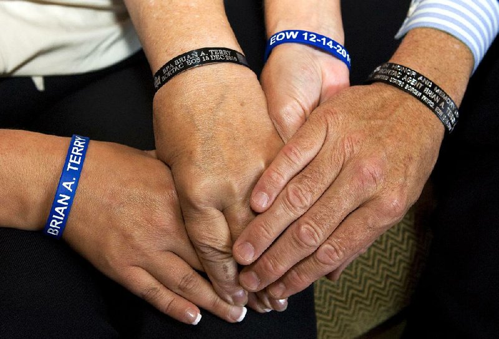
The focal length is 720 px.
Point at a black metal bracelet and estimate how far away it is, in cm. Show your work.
Pixel: (196, 62)
Opposite edges: (154, 74), (240, 53)
Size in the image = sqrt((240 - 154)**2 + (74 - 53)**2) = 89 px
Physical size ~ 5.4 cm
Distance = focal length * physical size / size in the image = 720 * 5.4 / 89 = 43.7 cm
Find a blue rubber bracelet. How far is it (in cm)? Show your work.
Pixel: (67, 187)
Opposite edges: (52, 237), (82, 137)
Size in the image = sqrt((82 - 52)**2 + (237 - 137)**2) = 104 px
Physical size ~ 6.2 cm
Distance = focal length * physical size / size in the image = 720 * 6.2 / 104 = 42.9 cm
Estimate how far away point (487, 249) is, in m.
0.502
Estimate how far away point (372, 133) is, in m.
0.433
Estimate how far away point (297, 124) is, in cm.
44.9
